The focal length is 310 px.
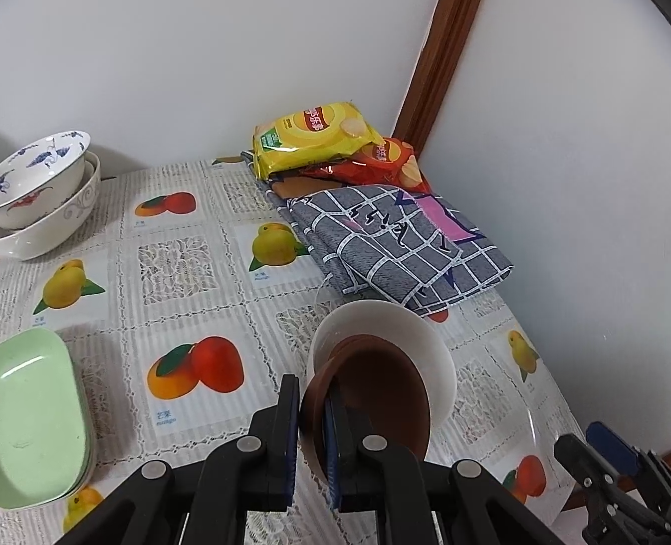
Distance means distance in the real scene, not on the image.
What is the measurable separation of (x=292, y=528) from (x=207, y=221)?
336 mm

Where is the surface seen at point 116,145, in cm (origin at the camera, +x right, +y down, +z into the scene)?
(-32.7, -21.0, 35.6)

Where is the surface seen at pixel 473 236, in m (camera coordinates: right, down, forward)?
(0.202, -0.057, 0.419)

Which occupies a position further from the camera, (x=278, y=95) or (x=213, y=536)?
(x=278, y=95)

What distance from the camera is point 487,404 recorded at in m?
0.275

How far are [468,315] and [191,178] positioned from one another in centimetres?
42.7

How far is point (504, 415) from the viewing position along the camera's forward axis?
0.268 m

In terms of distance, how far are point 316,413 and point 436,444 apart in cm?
20.4

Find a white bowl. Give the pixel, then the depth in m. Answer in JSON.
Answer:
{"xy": [433, 349], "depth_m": 0.246}

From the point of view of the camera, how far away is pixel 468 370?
0.990 ft

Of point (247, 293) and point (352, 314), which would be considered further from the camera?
point (247, 293)

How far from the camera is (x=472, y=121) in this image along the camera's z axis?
505 mm

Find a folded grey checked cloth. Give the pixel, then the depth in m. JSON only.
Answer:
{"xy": [398, 244], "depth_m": 0.363}

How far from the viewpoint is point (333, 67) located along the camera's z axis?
1.498ft

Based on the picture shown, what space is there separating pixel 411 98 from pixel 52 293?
0.690 m

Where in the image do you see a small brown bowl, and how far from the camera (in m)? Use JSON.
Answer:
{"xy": [381, 399], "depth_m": 0.126}

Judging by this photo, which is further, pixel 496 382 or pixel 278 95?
pixel 278 95

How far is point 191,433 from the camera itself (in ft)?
0.626

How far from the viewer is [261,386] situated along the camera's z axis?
235 millimetres

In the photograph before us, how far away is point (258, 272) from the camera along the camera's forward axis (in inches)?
12.45
